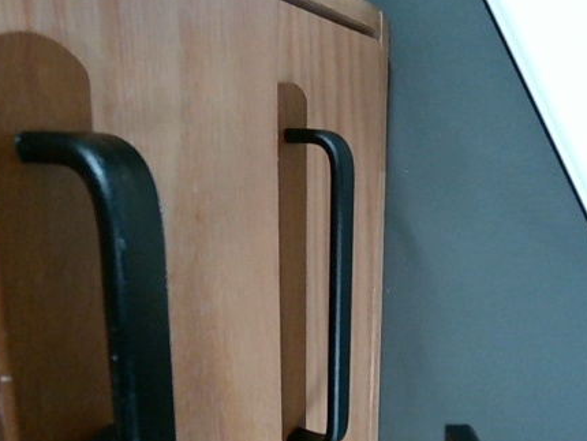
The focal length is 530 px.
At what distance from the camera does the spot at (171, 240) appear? 19.2cm
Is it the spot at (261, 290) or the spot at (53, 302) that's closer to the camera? The spot at (53, 302)
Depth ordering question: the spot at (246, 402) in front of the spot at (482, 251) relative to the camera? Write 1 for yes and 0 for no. 1
